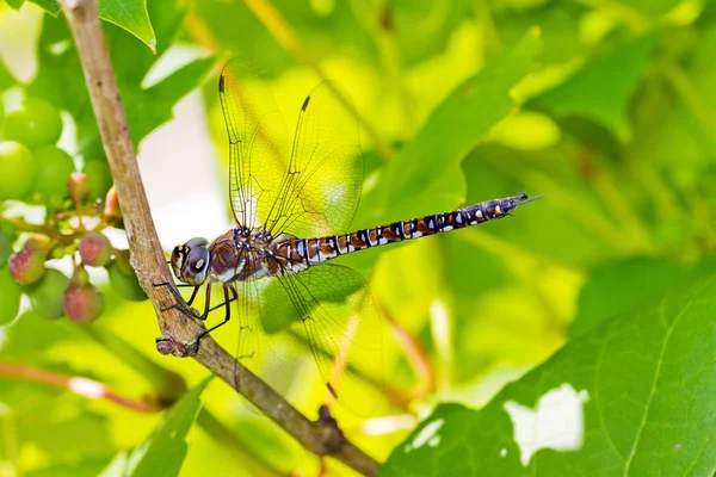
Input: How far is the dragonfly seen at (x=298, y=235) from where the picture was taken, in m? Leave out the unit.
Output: 0.253
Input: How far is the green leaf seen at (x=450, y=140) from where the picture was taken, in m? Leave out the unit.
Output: 0.226
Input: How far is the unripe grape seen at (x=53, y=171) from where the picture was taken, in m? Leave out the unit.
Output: 0.210
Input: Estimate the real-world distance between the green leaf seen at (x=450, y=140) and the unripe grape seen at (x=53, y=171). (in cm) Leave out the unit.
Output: 6.7
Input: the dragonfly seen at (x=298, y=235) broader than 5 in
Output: no
